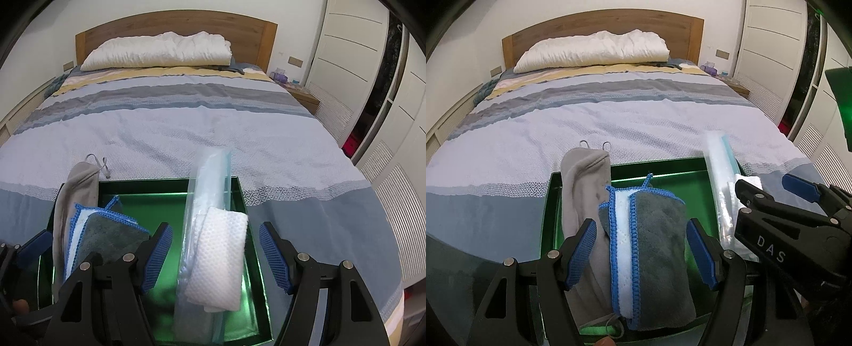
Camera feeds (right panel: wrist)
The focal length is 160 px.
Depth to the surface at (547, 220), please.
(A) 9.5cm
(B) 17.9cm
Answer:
B
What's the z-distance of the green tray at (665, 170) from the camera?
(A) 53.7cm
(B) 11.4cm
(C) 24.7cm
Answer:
C
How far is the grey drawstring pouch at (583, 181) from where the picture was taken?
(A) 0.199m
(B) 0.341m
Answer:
A
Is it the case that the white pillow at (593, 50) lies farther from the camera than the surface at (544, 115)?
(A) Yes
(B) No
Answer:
A
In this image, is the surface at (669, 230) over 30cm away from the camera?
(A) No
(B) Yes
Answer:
A
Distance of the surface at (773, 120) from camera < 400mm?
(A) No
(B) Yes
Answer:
A
